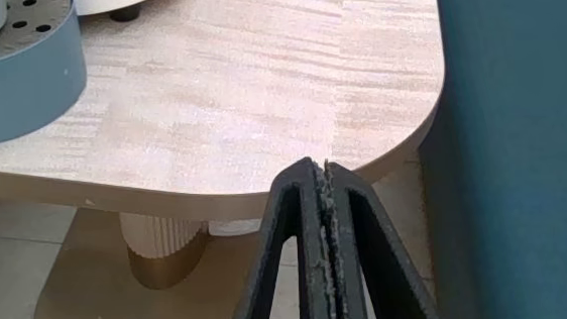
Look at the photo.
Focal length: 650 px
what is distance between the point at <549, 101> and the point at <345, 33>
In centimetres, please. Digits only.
51.5
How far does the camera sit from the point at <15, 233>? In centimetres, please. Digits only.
121.5
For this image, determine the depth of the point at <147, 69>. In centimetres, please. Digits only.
46.6
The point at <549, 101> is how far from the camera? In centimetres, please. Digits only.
91.0
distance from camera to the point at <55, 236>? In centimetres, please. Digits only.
121.0
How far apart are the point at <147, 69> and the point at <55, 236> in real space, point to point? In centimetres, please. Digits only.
84.4
